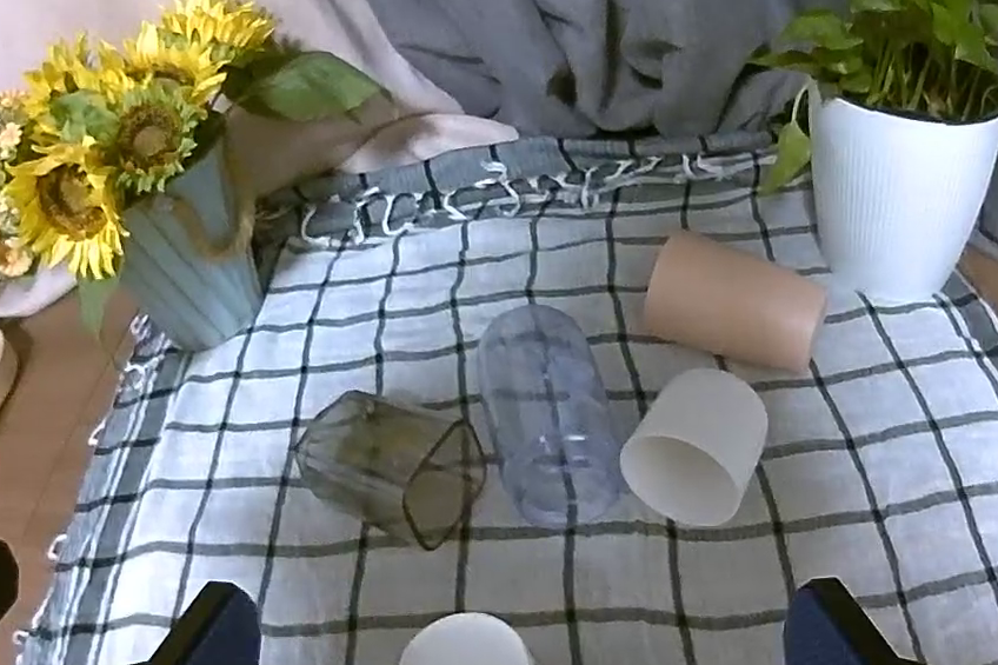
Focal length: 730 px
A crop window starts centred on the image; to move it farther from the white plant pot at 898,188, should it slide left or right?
left
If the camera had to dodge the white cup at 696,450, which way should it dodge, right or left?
left
